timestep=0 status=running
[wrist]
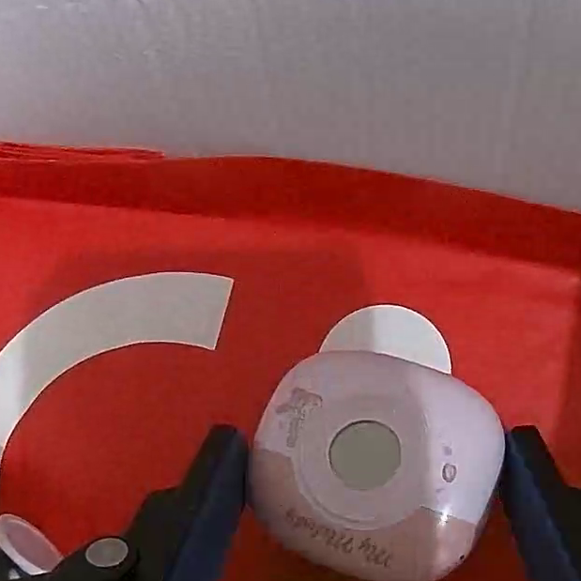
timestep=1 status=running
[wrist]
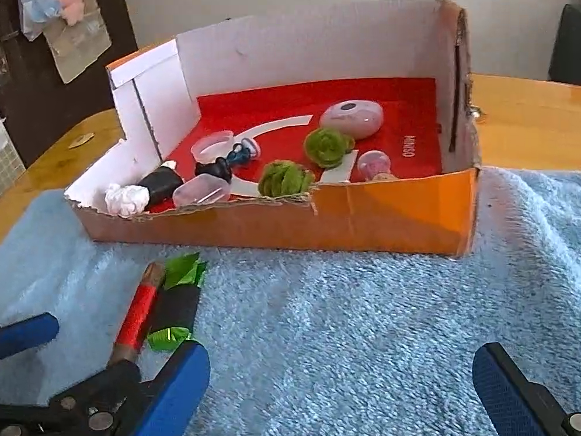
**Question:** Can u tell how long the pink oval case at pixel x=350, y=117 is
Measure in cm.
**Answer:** roughly 5.1 centimetres

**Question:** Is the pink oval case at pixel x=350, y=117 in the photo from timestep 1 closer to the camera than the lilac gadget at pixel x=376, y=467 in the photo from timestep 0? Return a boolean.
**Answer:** false

